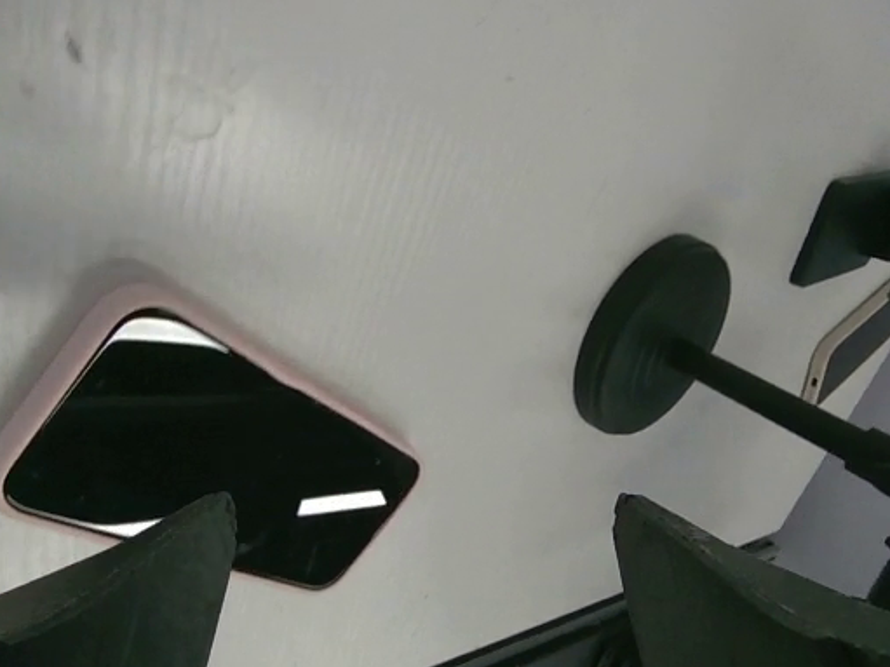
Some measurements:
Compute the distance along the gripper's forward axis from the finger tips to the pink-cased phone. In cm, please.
5.7 cm
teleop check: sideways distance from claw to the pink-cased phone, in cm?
Left: 7.8 cm
